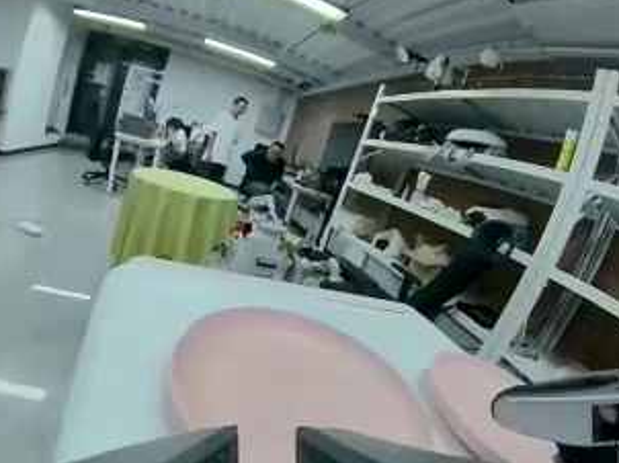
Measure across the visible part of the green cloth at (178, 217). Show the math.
Real size ≈ 60.2 cm
Opposite edges: (119, 217), (234, 217)
Size in the image = 234 - 119 = 115 px
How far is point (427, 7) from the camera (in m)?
2.231
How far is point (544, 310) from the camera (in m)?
1.560
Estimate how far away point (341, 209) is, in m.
2.984
